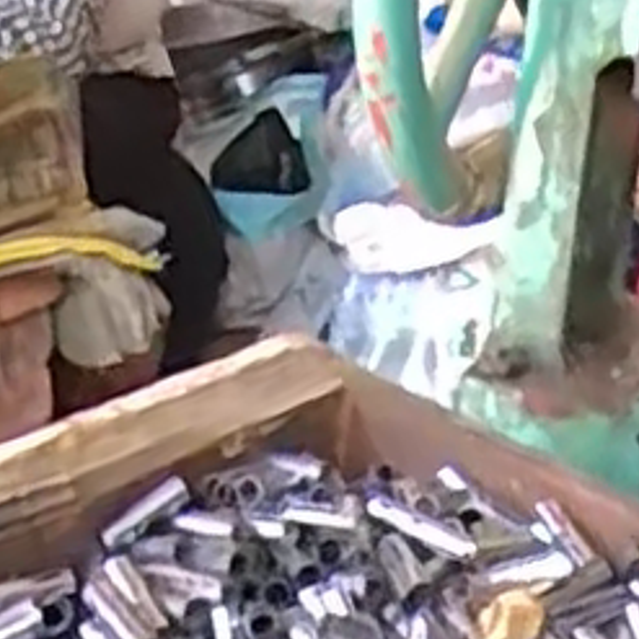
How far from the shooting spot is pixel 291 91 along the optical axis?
2.215 m

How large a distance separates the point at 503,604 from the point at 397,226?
900 millimetres

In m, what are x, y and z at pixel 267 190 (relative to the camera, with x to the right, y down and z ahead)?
(-0.065, -0.164, 1.902)

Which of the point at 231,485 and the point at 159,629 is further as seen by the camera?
the point at 231,485

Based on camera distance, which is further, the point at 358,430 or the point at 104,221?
the point at 104,221

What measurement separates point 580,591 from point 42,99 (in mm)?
675

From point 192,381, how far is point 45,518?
101 millimetres

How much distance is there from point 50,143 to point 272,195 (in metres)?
0.757

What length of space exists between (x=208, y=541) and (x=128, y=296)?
66.6 centimetres

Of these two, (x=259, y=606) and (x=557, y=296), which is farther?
(x=557, y=296)

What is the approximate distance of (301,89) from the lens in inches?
87.15

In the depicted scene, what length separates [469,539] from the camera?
0.622 m

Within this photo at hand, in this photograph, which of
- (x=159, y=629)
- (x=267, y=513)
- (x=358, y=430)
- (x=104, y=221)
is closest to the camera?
(x=159, y=629)

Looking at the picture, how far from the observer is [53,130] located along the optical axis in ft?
3.792

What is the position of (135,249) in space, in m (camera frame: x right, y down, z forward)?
(-0.152, -0.059, 1.268)

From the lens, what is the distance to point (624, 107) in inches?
34.45

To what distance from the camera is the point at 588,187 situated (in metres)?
0.883

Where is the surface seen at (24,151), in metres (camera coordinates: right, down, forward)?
(-0.221, -0.127, 1.145)

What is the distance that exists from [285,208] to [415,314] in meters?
0.512

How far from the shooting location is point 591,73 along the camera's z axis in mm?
826

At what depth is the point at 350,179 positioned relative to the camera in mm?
1935

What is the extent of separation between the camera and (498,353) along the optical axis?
0.883m

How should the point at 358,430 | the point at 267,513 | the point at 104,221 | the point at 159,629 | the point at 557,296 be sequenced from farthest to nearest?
the point at 104,221
the point at 557,296
the point at 358,430
the point at 267,513
the point at 159,629
